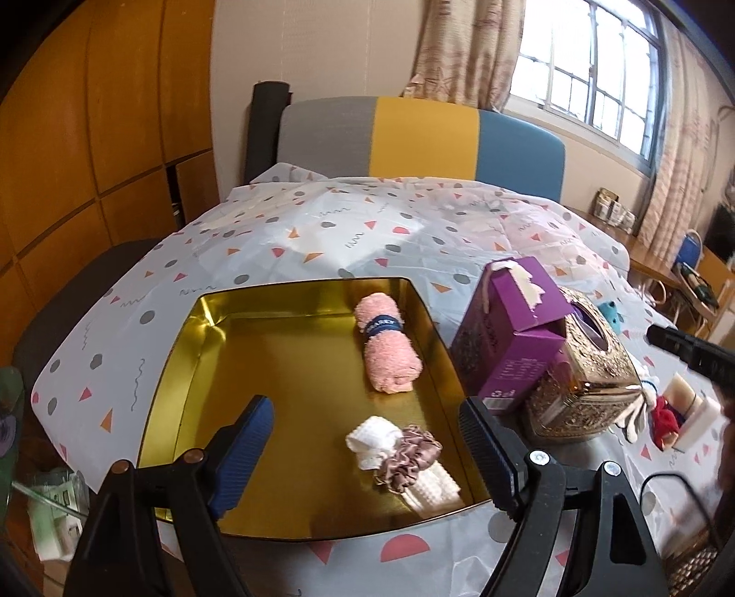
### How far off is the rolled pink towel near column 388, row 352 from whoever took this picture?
10.7 inches

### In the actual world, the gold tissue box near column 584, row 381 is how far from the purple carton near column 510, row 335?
3.3 inches

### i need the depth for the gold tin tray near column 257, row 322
14.0 inches

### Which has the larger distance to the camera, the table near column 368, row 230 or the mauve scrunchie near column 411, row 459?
the table

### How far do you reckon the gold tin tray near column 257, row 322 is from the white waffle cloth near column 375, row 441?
9.4 inches

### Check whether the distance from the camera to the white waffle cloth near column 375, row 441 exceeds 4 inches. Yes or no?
yes

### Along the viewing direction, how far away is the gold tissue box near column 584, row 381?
7.2 inches

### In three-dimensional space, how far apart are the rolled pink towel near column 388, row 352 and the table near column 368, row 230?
14.1 inches

